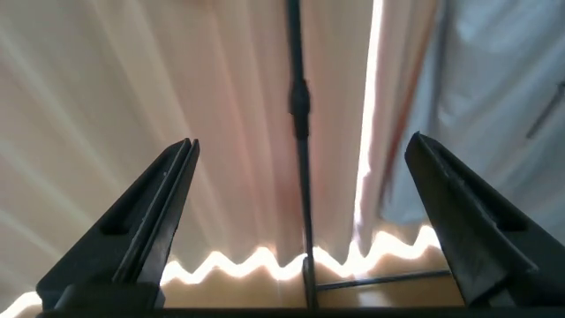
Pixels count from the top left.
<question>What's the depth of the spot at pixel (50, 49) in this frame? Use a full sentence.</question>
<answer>The spot at pixel (50, 49) has a depth from the camera of 452 millimeters.</answer>
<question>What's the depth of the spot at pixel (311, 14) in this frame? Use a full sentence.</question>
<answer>The spot at pixel (311, 14) has a depth from the camera of 446 millimeters.</answer>
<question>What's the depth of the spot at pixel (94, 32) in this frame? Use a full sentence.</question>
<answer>The spot at pixel (94, 32) has a depth from the camera of 439 millimeters.</answer>
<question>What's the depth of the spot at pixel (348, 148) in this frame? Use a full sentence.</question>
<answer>The spot at pixel (348, 148) has a depth from the camera of 657 millimeters.</answer>
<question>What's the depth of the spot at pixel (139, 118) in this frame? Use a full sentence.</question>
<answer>The spot at pixel (139, 118) has a depth from the camera of 553 millimeters.</answer>
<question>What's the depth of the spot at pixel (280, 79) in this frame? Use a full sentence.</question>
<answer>The spot at pixel (280, 79) has a depth from the camera of 530 millimeters.</answer>
